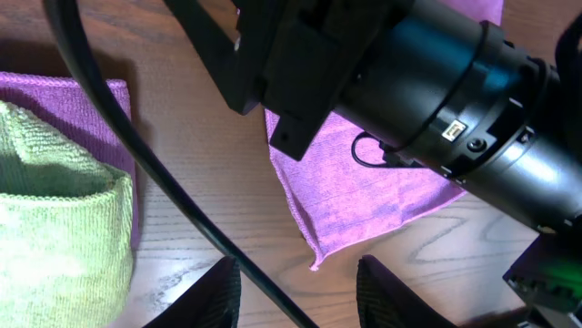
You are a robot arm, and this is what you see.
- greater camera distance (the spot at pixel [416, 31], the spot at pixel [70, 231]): the spot at pixel [70, 231]
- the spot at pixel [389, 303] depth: 0.06 m
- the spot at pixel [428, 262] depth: 0.40 m
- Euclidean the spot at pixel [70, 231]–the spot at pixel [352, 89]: 0.17 m
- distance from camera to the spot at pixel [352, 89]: 0.11 m
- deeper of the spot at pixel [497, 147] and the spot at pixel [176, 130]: the spot at pixel [176, 130]
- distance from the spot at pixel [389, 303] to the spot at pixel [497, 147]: 0.07 m
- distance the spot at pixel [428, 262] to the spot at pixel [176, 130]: 0.36 m
